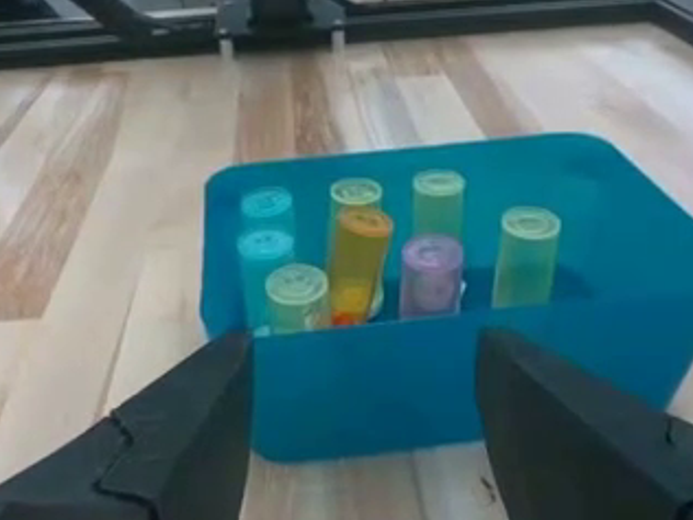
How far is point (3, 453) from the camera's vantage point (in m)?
0.27

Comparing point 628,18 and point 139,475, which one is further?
point 628,18

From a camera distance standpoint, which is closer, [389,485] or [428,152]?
[389,485]

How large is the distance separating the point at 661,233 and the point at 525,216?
0.06 meters

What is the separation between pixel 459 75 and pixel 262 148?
20.1 centimetres

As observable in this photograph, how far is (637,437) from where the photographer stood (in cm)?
7.4

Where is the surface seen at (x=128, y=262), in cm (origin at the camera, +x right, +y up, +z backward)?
(-11.8, -0.1, -38.1)

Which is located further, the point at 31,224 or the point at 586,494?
the point at 31,224

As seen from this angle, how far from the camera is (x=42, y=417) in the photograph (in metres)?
0.29

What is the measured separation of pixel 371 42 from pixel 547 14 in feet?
0.58

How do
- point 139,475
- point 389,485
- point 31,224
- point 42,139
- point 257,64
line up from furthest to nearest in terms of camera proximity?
point 257,64
point 42,139
point 31,224
point 389,485
point 139,475

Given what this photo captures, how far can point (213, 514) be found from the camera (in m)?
0.08

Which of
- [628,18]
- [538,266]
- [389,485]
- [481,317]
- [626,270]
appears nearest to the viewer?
[481,317]

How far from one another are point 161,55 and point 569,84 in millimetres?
378

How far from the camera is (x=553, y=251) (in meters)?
0.29

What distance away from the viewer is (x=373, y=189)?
31.0 centimetres

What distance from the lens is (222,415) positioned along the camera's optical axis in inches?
3.22

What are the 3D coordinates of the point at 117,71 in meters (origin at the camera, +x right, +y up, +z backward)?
(-0.214, 0.176, -0.648)

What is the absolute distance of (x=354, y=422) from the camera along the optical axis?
0.25 m

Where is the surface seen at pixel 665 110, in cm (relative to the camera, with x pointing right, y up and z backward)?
(23.2, 10.9, -53.1)

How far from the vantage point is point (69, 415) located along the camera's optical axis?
29.0 centimetres

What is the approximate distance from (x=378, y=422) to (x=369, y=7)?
21.86 inches

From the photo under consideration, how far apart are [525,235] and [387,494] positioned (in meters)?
0.11
